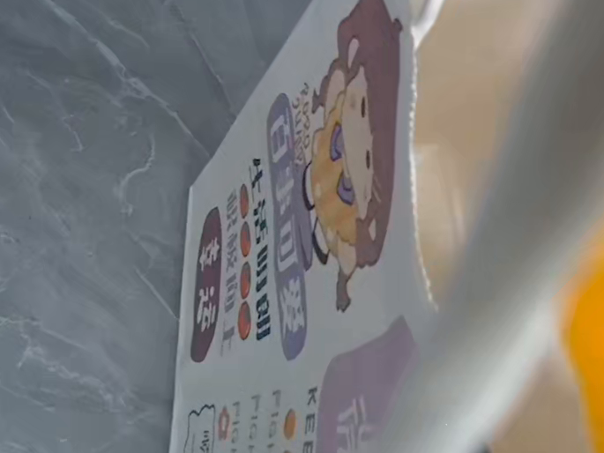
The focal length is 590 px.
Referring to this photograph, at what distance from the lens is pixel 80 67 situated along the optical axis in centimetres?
41.1

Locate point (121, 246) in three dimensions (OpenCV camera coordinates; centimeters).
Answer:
(-9.8, 0.7, 38.4)

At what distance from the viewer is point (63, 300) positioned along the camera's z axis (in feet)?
1.223

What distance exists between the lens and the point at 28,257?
376 mm

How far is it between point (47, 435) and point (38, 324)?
0.171 feet

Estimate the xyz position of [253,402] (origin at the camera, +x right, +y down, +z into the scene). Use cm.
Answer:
(-1.1, 4.6, 18.9)

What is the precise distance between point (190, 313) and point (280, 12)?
9.48 inches

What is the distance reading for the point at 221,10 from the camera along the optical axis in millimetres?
440

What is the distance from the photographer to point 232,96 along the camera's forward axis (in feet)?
1.383

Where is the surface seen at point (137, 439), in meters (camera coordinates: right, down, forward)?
(-0.078, 0.100, 0.359)

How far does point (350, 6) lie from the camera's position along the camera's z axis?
0.482 ft

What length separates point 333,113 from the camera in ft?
0.491

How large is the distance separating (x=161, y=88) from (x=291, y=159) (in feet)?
0.850

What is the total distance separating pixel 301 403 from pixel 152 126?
11.38 inches

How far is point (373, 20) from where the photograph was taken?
5.17 inches

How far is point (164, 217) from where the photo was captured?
15.46 inches
